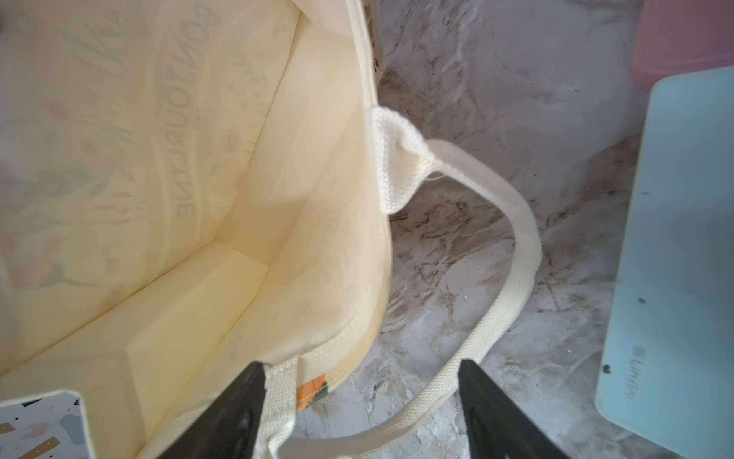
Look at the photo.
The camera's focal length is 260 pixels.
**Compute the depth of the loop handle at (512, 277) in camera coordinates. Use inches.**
That's 8.2 inches.

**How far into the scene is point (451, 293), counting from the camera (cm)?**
Its depth is about 24.0 centimetres.

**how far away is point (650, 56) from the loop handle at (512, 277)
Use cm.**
Straight line: 17.1 centimetres.

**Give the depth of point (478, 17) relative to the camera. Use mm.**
Point (478, 17) sits about 284 millimetres away.

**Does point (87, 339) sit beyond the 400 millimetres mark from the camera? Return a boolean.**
False

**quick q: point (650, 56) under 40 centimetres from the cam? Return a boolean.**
True

